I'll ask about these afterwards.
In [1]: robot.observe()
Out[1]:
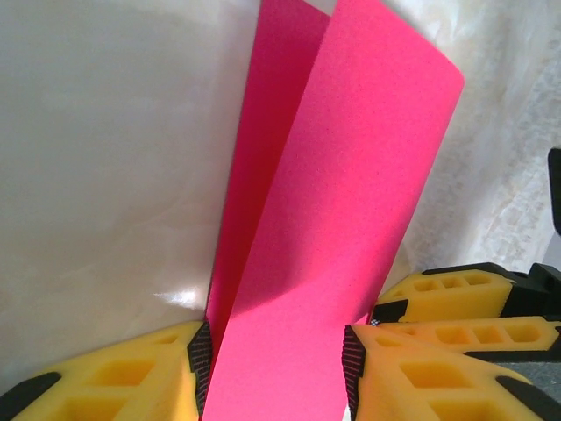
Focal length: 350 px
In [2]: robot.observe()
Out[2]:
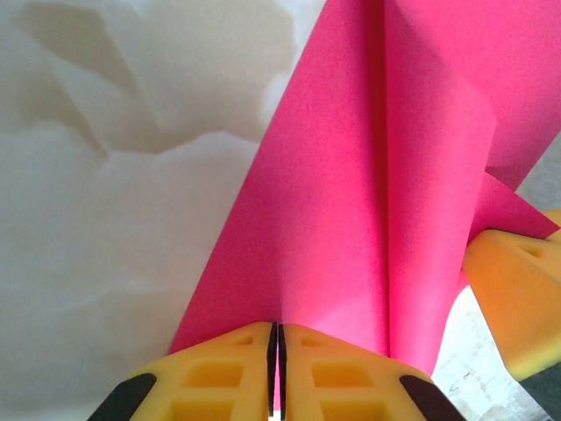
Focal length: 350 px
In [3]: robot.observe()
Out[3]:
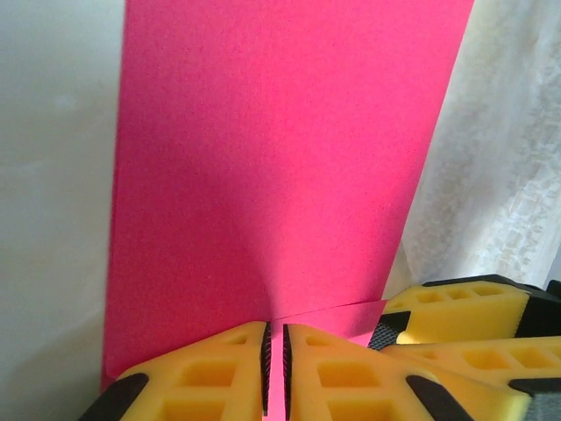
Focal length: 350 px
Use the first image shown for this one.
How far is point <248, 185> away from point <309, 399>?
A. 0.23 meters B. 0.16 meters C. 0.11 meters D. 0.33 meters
C.
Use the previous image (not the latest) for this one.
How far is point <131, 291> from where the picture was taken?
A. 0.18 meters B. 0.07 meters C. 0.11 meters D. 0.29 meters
B.
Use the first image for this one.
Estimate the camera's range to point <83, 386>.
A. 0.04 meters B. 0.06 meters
B.
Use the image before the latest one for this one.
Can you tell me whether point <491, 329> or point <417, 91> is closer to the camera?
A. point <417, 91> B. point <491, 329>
A.
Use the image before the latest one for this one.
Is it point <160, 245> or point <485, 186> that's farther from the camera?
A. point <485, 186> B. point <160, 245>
A.
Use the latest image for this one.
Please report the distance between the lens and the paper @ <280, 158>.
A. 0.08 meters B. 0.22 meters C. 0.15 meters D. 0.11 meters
A.
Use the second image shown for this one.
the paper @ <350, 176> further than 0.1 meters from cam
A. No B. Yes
A.
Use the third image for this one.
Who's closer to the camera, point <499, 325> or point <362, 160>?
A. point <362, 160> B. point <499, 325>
A.
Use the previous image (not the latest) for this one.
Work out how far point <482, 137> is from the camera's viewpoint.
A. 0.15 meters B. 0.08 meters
B.
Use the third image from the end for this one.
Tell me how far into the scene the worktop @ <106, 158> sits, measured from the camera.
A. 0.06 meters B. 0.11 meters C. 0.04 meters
A.
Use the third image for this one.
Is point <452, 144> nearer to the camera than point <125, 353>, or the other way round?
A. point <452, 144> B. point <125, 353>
B.
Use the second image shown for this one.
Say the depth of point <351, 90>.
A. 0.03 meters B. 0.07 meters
B.
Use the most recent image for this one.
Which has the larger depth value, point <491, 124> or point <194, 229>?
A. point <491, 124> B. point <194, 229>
A.
